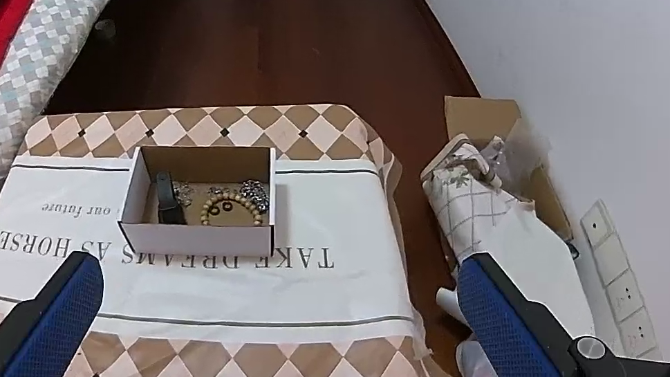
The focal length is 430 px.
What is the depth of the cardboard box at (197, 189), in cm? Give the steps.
Physical size ≈ 14.0 cm
Opposite edges: (196, 255), (198, 147)
Apparent size = √((198 - 196)² + (255 - 147)²) = 108 px
Distance = focal length × physical size / apparent size = 430 × 14.0 / 108 = 55.7 cm
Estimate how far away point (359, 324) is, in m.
0.445
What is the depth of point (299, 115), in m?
0.691
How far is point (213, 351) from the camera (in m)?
0.421
